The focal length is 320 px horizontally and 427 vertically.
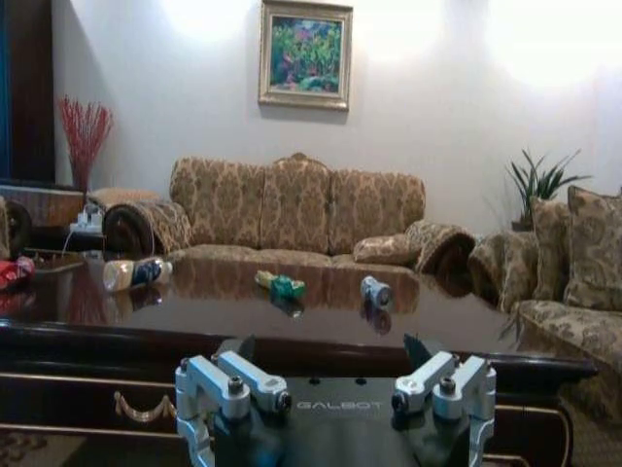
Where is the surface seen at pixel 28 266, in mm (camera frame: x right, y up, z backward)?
(-831, -55, -911)

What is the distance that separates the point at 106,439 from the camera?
2.355 feet

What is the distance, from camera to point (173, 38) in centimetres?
275.0

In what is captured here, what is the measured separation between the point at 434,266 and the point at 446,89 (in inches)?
58.45

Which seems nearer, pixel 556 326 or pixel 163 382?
pixel 163 382

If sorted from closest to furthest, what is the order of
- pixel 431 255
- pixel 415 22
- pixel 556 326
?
pixel 556 326 → pixel 431 255 → pixel 415 22

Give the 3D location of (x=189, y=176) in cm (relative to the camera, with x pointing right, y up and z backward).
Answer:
(-100.7, 38.7, -253.5)

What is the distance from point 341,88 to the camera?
2766mm

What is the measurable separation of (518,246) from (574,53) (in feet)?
6.934

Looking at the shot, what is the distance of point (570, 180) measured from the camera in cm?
272.3

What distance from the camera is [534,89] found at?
107.93 inches

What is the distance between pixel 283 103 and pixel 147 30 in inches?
50.49

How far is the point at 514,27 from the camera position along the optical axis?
2712 millimetres

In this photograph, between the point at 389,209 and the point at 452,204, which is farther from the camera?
the point at 452,204

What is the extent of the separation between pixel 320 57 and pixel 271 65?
0.429 m

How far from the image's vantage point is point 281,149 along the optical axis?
282.4 cm

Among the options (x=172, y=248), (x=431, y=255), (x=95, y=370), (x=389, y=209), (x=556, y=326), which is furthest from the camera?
(x=389, y=209)

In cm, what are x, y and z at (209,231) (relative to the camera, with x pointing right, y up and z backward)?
(-82.3, 5.7, -247.9)

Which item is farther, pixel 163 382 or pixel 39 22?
pixel 39 22

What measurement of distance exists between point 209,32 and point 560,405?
9.879 ft

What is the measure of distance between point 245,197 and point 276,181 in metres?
0.266

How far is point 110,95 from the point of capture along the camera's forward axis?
277.6 centimetres

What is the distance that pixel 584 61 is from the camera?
2.721 metres
